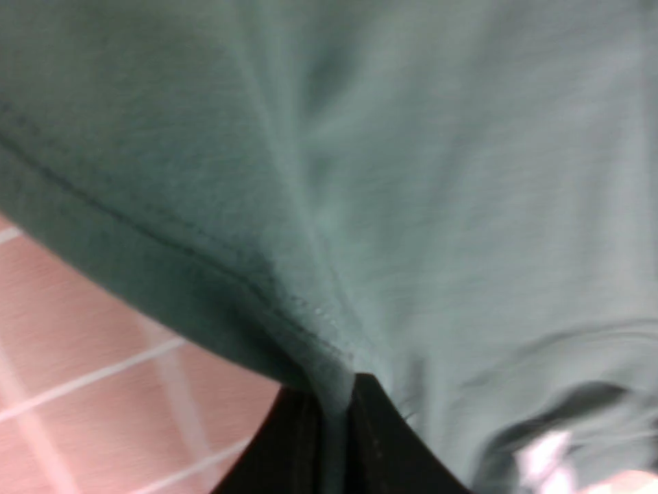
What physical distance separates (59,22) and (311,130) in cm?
6.7

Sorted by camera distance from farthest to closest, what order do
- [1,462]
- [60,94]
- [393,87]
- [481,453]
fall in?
[481,453] → [1,462] → [393,87] → [60,94]

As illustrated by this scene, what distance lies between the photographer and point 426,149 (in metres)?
0.186

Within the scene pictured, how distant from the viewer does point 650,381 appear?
0.962 ft

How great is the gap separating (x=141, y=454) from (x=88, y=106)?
0.128m

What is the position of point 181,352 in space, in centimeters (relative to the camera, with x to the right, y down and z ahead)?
(-4.9, 3.5, 20.6)

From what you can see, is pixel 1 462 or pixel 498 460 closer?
pixel 1 462

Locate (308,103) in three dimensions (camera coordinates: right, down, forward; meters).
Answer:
(-0.005, -0.039, 0.168)

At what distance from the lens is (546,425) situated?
27.2 centimetres

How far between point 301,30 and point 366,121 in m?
0.030

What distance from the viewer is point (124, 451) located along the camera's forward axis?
21.3cm

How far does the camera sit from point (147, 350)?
201 millimetres

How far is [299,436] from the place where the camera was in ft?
0.294

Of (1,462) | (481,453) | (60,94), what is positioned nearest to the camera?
(60,94)

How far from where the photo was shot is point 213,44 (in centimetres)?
15.1

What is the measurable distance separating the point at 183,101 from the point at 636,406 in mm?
254

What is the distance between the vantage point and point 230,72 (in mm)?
154

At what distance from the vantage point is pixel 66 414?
19.9 centimetres

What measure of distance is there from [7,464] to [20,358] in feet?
0.132

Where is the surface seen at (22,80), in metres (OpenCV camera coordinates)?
(-0.069, -0.038, 0.140)

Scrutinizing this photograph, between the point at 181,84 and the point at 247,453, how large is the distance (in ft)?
0.316

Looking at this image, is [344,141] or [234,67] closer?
[234,67]

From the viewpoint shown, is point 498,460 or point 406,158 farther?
point 498,460
